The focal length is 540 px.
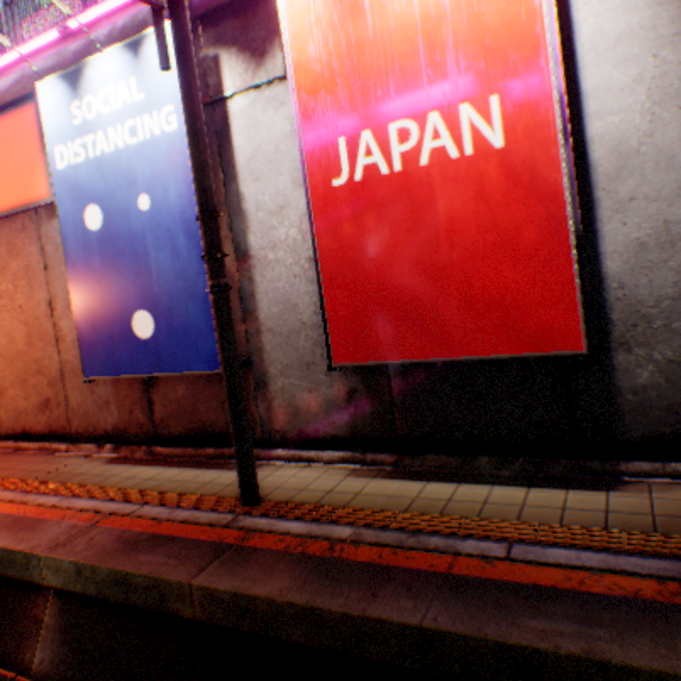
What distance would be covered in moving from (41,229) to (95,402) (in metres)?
3.07

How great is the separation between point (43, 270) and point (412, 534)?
771 cm

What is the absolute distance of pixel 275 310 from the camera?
7135 mm

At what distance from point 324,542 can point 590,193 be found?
417cm

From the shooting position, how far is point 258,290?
7.21 meters

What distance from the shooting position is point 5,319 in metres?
9.82

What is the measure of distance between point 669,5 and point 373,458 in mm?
5459

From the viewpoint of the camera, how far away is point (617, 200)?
5.19 metres

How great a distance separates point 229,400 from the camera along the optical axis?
583 cm

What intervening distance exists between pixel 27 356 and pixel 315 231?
22.0 feet

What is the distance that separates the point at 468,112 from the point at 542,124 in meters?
0.69

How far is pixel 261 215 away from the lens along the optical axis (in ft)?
23.0

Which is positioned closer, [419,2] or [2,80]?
[419,2]

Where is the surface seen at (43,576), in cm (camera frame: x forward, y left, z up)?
(560, 301, -236)

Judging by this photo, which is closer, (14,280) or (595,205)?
(595,205)

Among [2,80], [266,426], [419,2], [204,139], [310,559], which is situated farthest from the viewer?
[2,80]

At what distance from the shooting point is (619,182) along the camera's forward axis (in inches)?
203

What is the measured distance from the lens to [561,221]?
481cm

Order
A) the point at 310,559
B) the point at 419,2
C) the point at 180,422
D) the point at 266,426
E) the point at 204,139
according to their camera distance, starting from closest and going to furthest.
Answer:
the point at 310,559 → the point at 419,2 → the point at 204,139 → the point at 266,426 → the point at 180,422

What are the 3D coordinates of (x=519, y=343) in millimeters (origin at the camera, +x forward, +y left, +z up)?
(5155, -1680, -5)

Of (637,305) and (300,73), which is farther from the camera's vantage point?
(300,73)

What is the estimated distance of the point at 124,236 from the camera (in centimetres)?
723

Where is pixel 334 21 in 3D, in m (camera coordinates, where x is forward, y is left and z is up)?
(5.41, 0.07, 3.33)
